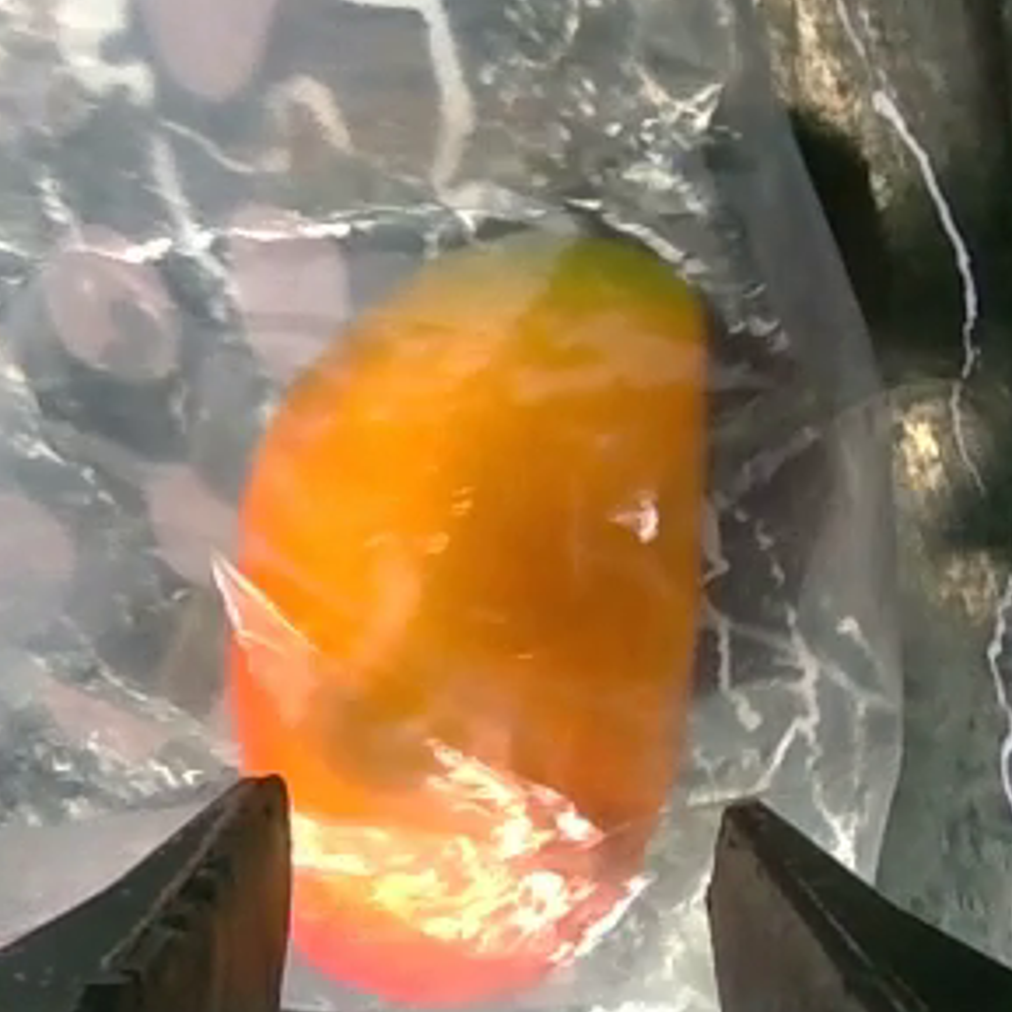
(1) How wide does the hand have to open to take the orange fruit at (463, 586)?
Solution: 5.5 cm
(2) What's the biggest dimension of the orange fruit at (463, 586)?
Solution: 9.3 cm
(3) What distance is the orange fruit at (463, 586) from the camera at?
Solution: 15.2 cm
